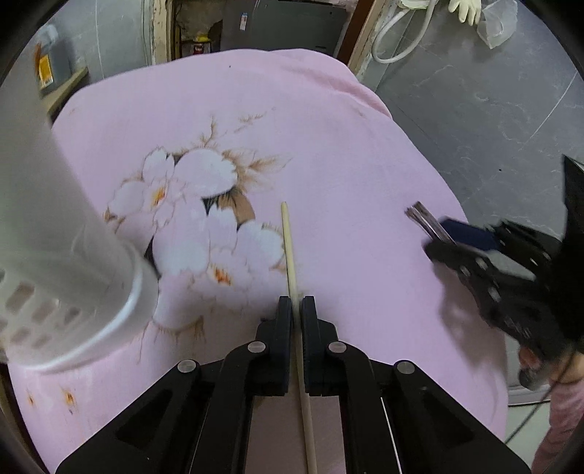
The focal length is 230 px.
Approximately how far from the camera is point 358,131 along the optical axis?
0.217m

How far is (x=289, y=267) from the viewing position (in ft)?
0.453

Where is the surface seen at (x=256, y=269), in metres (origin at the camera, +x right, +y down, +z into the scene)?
(-0.022, 0.014, 0.132)

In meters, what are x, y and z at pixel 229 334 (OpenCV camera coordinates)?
(-0.035, 0.048, 0.112)

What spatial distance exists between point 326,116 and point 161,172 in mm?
180

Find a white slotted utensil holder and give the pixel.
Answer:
(73, 255)

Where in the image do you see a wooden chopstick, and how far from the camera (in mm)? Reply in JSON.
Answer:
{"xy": [288, 241], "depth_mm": 146}

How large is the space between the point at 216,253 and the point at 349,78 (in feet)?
1.067

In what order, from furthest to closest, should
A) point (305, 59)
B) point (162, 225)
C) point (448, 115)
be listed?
point (448, 115) → point (305, 59) → point (162, 225)

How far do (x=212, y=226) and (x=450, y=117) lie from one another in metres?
0.809

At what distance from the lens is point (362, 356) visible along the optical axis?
0.073m

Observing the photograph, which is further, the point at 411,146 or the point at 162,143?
the point at 411,146

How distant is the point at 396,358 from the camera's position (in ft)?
0.407

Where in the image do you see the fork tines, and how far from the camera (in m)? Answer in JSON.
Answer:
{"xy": [420, 215], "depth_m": 0.175}

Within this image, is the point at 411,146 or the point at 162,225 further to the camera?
the point at 411,146

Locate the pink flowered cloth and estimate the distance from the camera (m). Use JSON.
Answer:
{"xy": [329, 146], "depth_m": 0.197}

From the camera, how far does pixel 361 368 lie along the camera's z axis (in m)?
0.065

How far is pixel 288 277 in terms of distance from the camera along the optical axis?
13.5 centimetres

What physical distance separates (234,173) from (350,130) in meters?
0.139

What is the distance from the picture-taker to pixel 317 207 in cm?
16.2

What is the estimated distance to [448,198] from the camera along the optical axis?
0.203 meters
